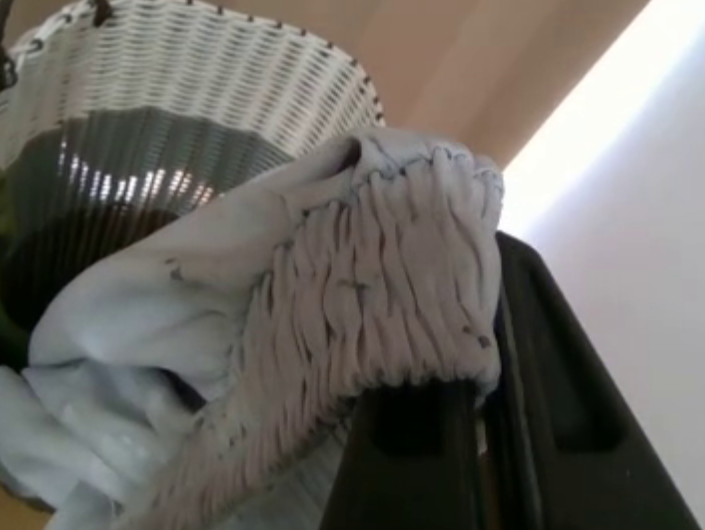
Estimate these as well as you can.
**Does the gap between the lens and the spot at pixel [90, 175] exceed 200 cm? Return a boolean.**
False

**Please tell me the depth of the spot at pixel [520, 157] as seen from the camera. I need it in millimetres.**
1042 mm

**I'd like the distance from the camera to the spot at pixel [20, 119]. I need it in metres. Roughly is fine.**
0.58 m

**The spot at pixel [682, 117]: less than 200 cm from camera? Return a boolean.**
True

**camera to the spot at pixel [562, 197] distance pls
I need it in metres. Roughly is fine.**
0.93 m

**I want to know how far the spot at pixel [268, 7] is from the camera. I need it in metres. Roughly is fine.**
0.90 m

